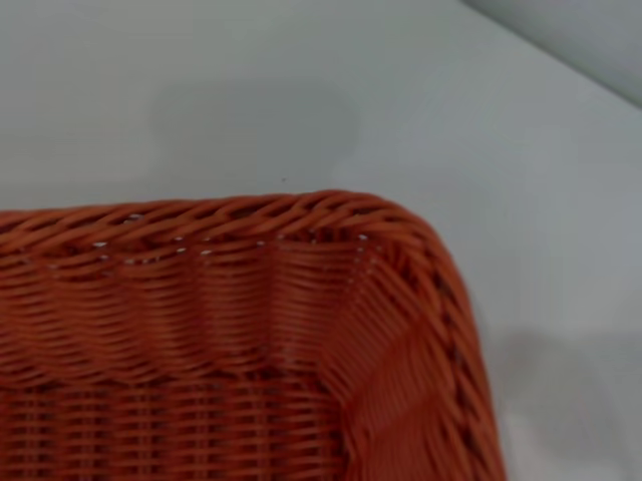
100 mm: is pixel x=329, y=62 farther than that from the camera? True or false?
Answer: True.
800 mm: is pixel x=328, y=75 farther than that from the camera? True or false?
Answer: False.
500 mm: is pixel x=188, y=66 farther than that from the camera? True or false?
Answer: False.
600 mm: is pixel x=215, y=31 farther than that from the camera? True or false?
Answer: False.
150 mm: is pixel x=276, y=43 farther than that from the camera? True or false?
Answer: True.
